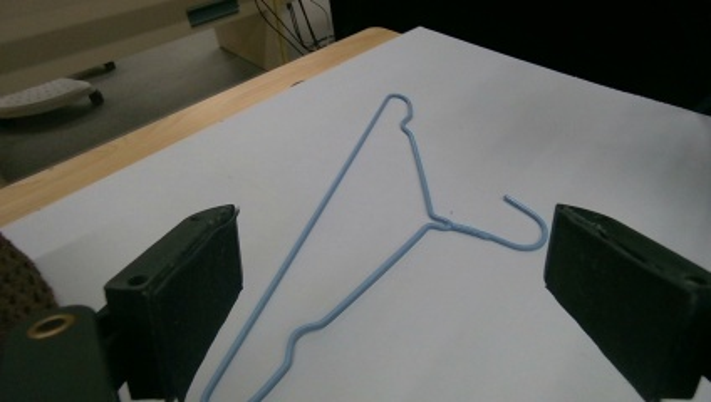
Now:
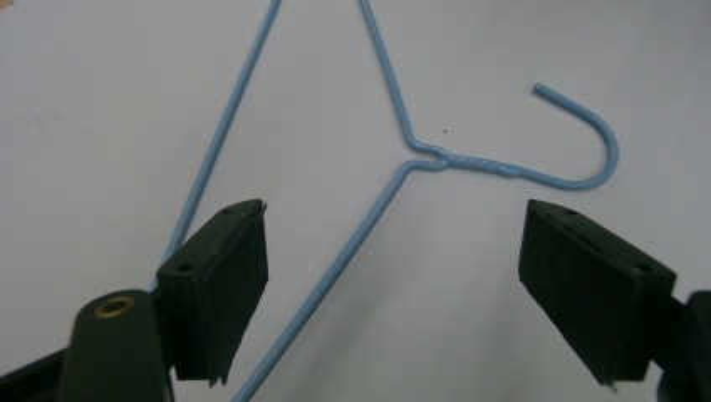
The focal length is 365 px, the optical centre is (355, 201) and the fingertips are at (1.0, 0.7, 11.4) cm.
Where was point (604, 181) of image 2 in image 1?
[540, 247]
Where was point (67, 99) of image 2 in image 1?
[247, 169]
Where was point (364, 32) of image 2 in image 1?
[411, 158]
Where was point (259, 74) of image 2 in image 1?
[351, 170]
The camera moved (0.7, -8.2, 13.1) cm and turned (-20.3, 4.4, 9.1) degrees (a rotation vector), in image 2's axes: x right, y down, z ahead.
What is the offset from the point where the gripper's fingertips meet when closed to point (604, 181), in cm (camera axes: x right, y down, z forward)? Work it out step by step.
Same point in image 1: (540, 247)
Lens distortion: small
Without the rotation = (540, 247) rotated by (20.3, -4.4, -9.1) degrees = (506, 89)
Disparity in x = 506 - 604 = -98 px
Pixels from centre = 506 - 355 = 151 px
Depth = (focal length × move right - pixels from centre × move ahead) / disparity = (365 × 0.7 - 151 × 13.1) / (-98) = (255.5 - 1978.1) / (-98) = -1722.6 / (-98) = 17.6 cm
Right of the camera = (x - centre x) × depth / focal length = (604 - 355) × 17.6 / 365 = 12.0 cm
Down from the camera = (y - centre y) × depth / focal length = (181 - 201) × 17.6 / 365 = -1.0 cm
Offset = (right, down, depth) - fingertips = (12.0, -1.0, 17.6) - (1.0, 0.7, 11.4) = (11.0, -1.7, 6.2) cm
Between the fingers? no
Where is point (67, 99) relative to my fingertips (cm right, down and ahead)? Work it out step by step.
Same point in image 1: (247, 169)
Lens distortion: small
Without the rotation = (247, 169) rotated by (20.3, -4.4, -9.1) degrees = (188, 49)
Disparity in x = 188 - 67 = 121 px
Pixels from centre = 188 - 355 = -167 px
Depth = (focal length × move right - pixels from centre × move ahead) / disparity = (365 × 0.7 - (-167) × 13.1) / 121 = (255.5 - (-2187.7)) / 121 = 2443.2 / 121 = 20.2 cm
Right of the camera ≈ -16.1 cm
Down from the camera ≈ -5.7 cm
Offset = (right, down, depth) - fingertips = (-16.1, -5.7, 20.2) - (1.0, 0.7, 11.4) = (-17.1, -6.4, 8.8) cm
Between the fingers? no
